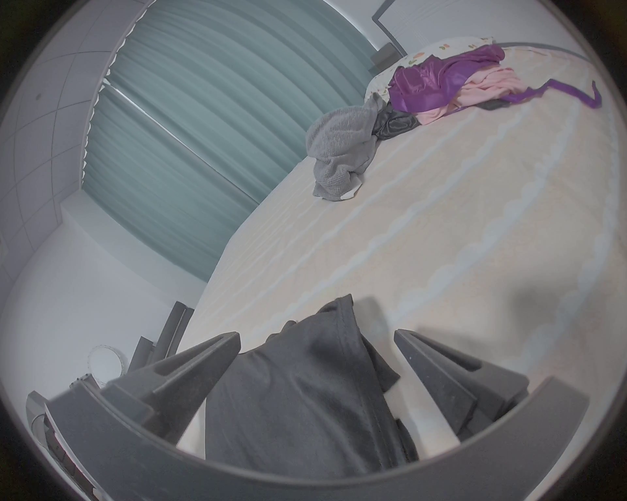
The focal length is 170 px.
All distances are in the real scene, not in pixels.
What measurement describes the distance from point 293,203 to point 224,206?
1.379m

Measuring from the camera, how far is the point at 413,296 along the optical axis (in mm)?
116

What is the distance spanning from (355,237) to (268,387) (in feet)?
0.628

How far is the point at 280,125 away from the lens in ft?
3.754

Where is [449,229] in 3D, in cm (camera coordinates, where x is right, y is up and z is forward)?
(11.6, 1.8, 12.0)

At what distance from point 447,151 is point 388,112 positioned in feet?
0.697

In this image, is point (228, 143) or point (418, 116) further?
point (228, 143)

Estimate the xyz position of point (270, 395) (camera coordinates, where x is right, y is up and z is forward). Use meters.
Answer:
(-0.041, -0.137, 0.128)

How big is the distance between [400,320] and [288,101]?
5.012 feet

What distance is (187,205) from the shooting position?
59.43 inches

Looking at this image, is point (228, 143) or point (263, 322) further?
point (228, 143)

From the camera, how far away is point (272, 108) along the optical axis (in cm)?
105.3

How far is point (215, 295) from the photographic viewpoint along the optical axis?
0.617m

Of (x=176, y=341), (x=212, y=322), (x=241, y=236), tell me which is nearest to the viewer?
(x=212, y=322)

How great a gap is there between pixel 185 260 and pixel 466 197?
2.703 m

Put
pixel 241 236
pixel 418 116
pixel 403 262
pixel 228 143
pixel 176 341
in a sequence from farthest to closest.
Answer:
pixel 176 341
pixel 228 143
pixel 241 236
pixel 418 116
pixel 403 262

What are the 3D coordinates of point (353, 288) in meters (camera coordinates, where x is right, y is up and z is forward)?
(0.040, -0.037, 0.164)

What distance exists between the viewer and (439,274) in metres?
0.109

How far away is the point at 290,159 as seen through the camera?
133.3 cm

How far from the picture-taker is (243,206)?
5.171ft

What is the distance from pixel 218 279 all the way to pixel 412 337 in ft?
2.856

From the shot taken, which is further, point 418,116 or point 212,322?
point 212,322

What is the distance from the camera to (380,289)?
141 mm
